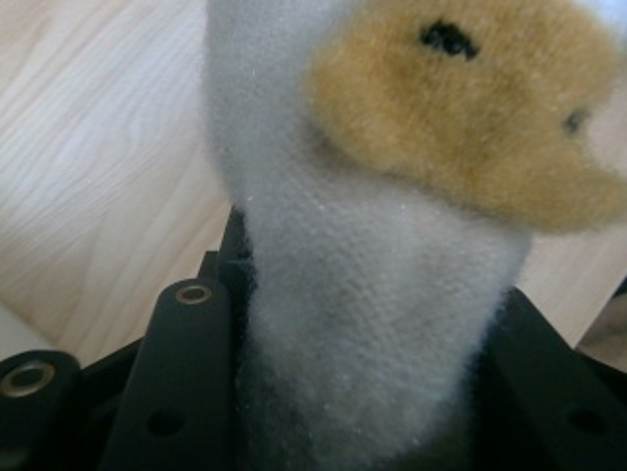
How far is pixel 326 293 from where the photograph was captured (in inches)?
2.39

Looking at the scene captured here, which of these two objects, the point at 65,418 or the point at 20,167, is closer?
the point at 65,418

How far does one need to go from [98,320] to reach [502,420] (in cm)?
20.8

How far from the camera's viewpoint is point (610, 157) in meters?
0.29

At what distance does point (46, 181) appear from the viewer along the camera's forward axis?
0.21 m

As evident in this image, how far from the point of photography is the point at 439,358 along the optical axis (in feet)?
0.21

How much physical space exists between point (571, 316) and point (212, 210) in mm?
228

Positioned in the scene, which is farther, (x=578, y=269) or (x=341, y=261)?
(x=578, y=269)

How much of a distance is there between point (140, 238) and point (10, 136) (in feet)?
0.28

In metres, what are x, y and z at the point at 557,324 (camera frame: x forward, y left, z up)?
(0.270, -0.150, -0.055)

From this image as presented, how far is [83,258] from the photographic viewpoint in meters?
0.22

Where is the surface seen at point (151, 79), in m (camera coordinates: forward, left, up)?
(0.230, 0.090, 0.086)

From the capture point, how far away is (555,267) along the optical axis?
272mm

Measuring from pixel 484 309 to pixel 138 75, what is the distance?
0.748ft

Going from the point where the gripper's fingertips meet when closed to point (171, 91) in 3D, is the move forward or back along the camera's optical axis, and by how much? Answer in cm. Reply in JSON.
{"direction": "forward", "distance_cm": 12.0}

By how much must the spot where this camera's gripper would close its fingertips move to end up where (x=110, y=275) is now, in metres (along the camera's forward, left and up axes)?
(0.107, 0.111, -0.019)

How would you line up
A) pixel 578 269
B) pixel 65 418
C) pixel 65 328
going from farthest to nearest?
pixel 578 269 → pixel 65 328 → pixel 65 418

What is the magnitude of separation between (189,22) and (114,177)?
0.321 feet

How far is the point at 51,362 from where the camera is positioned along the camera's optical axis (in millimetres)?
61

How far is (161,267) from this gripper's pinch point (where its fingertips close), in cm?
14.2

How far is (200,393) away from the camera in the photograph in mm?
55

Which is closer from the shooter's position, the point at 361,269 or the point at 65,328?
the point at 361,269

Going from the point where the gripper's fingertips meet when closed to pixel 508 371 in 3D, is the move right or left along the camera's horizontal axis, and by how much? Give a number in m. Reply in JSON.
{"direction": "right", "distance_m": 0.024}

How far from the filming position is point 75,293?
214 mm

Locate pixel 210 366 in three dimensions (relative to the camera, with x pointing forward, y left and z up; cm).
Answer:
(6.0, 1.5, -1.9)

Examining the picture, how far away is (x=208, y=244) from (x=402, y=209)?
0.605 ft

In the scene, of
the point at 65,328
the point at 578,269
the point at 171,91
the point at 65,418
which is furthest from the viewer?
the point at 578,269
